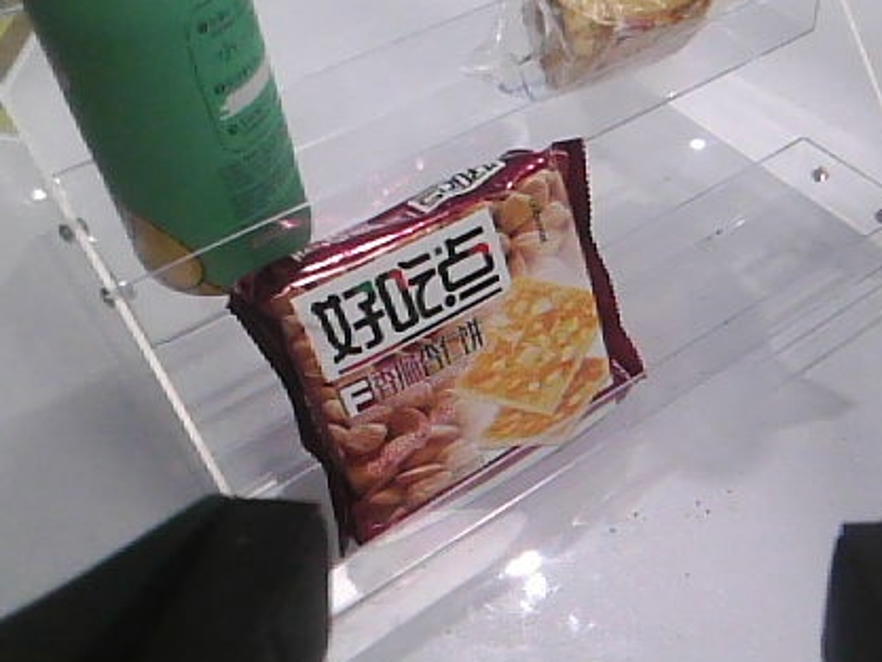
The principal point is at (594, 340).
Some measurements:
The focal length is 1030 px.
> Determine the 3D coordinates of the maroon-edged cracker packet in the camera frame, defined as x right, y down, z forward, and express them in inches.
(-2.2, 0.0, 15.1)
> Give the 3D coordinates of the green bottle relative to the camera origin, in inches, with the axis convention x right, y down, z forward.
(-5.2, -3.8, 11.9)
